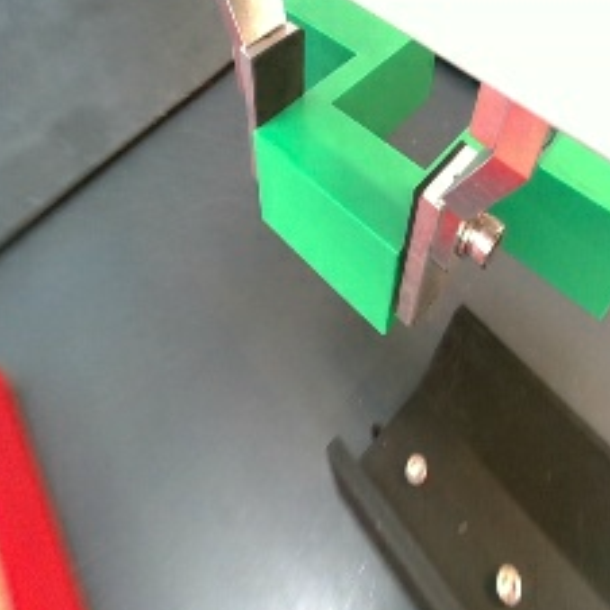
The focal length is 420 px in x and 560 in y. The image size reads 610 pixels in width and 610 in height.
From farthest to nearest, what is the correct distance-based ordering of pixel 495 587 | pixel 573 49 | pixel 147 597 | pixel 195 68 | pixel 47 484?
pixel 195 68 > pixel 47 484 > pixel 147 597 > pixel 495 587 > pixel 573 49

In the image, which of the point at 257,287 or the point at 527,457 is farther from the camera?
the point at 257,287

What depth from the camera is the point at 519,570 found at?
0.177 m

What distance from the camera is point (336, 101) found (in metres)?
0.165

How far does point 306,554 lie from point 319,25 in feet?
0.609

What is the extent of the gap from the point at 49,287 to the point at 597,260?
0.325 m

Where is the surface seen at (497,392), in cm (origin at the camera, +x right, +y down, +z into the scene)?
(8.8, 3.0, 19.0)

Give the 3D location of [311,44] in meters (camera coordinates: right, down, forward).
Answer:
(0.003, -0.092, 0.198)

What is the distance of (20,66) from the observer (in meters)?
0.315

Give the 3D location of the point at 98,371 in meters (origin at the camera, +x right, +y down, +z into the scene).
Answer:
(-0.129, 0.031, 0.265)

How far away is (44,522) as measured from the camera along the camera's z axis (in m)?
0.216

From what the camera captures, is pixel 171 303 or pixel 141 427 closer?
pixel 141 427

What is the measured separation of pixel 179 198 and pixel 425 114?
0.623 ft

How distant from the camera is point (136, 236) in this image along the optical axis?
31.0 centimetres

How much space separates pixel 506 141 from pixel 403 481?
142mm

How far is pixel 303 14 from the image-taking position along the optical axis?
0.198 m

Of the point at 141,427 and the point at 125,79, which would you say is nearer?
the point at 141,427

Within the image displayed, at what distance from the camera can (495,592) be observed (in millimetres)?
175

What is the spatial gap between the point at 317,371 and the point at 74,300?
177mm

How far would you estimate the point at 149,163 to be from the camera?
1.122 ft

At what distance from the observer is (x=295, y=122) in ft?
0.510

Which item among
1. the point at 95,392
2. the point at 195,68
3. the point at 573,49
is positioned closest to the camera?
the point at 573,49

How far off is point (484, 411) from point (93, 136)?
32.0 cm
